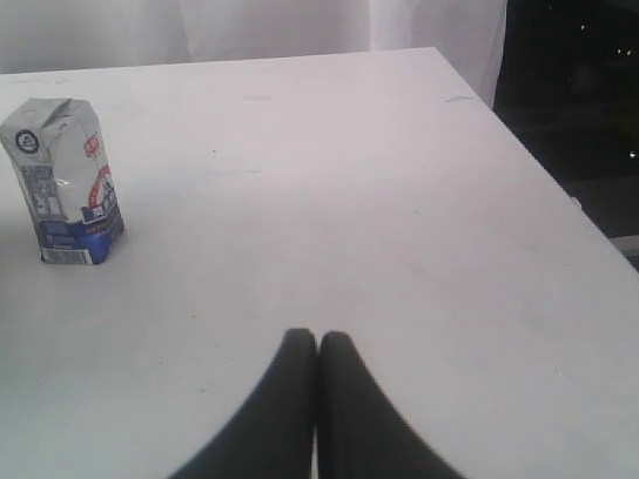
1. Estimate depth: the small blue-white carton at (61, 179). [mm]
approximately 360 mm
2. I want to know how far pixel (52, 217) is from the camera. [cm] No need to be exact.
approximately 38 cm
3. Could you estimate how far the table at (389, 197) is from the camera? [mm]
approximately 449 mm
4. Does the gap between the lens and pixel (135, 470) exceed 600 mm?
no
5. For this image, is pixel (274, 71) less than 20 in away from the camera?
no
